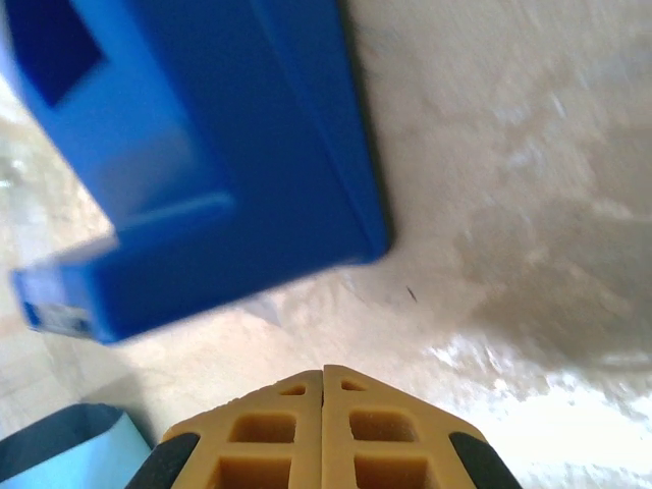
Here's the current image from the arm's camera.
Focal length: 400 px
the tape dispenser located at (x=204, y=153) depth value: 6.6cm
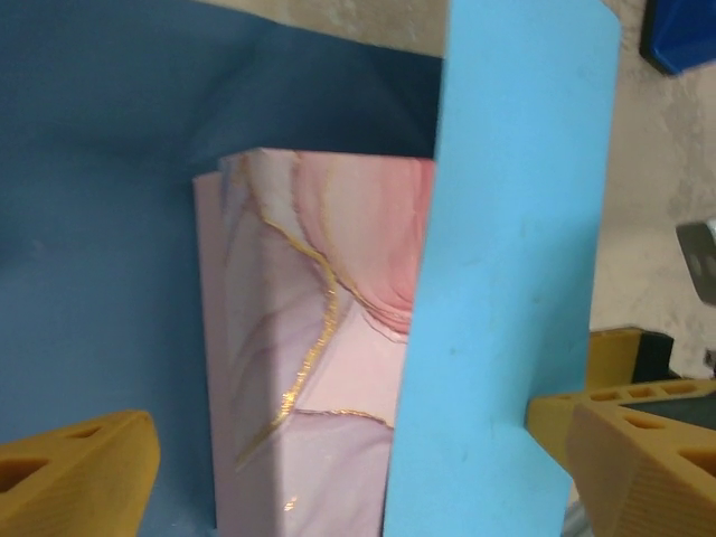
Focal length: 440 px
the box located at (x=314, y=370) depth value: 11.8cm
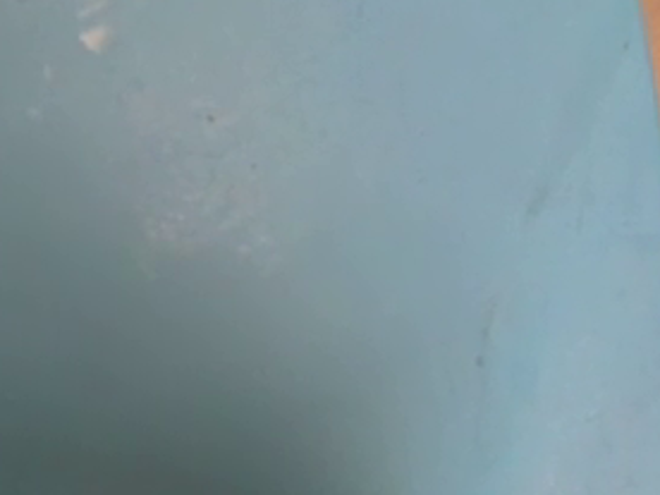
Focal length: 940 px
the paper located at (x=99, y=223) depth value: 6.8cm
